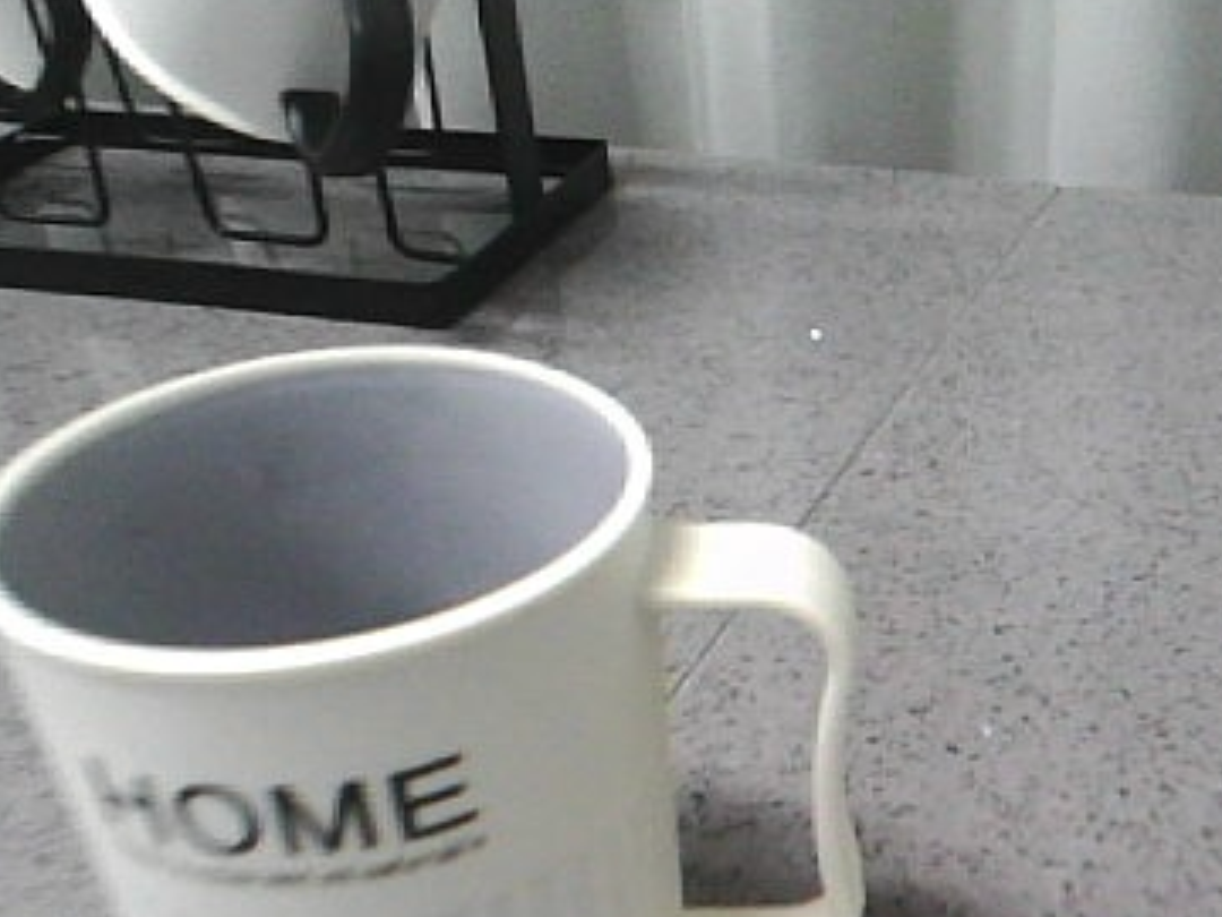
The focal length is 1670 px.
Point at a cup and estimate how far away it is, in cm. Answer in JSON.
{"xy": [313, 606], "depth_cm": 24.5}
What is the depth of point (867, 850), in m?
0.296
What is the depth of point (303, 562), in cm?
24.2
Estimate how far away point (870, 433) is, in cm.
42.5
